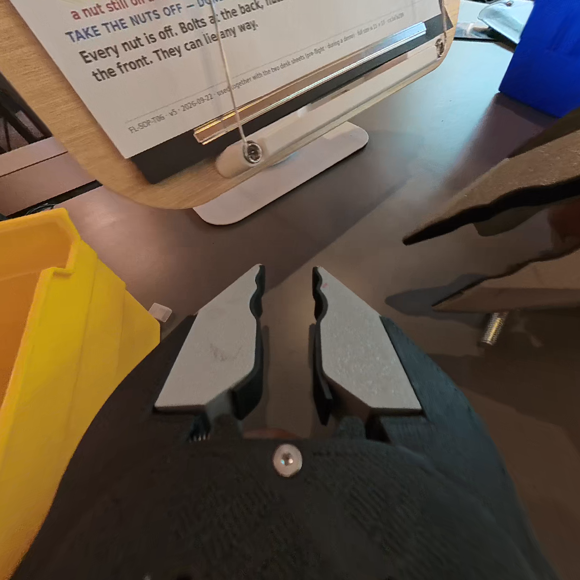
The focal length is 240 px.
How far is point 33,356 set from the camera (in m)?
0.079

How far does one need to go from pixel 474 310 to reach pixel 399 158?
0.710 feet

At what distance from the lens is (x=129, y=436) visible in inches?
2.26

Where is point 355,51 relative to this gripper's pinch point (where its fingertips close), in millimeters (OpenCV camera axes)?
(47, -154, 20)

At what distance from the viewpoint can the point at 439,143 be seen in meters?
0.281

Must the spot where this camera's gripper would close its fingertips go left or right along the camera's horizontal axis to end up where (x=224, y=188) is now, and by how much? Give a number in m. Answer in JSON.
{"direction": "left", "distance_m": 0.042}

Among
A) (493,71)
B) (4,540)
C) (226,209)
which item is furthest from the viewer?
(493,71)

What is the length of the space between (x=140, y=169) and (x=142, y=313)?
90mm

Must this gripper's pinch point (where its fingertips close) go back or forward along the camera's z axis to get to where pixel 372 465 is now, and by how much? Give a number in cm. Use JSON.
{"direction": "back", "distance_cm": 10.3}

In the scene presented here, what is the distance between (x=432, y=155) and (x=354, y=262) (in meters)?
0.175

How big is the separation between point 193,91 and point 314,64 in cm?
8.5

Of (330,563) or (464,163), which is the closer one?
(330,563)

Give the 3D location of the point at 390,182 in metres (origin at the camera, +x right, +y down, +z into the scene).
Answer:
(0.105, -0.113, 0.255)

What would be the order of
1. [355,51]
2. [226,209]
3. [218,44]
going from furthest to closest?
[226,209]
[355,51]
[218,44]

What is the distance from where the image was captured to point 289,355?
6.79 inches

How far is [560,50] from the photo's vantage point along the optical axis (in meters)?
0.256

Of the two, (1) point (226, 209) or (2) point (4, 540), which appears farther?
(1) point (226, 209)

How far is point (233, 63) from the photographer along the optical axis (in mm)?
137

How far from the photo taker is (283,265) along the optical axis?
212mm

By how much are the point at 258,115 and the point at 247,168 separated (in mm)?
35

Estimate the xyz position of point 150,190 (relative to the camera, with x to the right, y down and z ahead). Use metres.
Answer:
(-0.077, -0.055, 0.134)

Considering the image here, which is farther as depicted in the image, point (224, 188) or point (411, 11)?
point (411, 11)

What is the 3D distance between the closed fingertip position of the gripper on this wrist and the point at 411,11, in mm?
227

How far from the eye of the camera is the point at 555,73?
26.7cm

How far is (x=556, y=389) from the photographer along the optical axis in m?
0.148

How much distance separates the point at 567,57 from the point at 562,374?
33.5 cm

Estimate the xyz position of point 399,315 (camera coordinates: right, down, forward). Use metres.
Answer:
(0.081, 0.019, 0.180)
